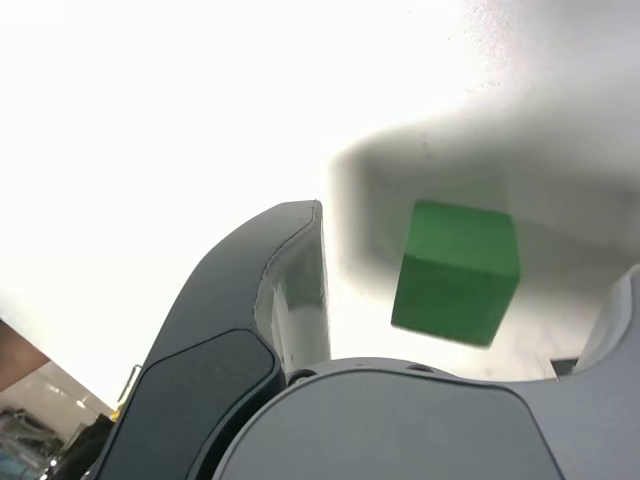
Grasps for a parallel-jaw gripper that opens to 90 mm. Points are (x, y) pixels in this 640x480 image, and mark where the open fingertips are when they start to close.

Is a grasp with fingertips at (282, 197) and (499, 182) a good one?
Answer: No

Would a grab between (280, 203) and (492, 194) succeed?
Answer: No

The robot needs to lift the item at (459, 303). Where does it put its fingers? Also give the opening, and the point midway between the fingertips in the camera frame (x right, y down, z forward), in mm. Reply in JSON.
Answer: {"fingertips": [[381, 241], [527, 269]], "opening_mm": 62, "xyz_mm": [59, 6, 169]}

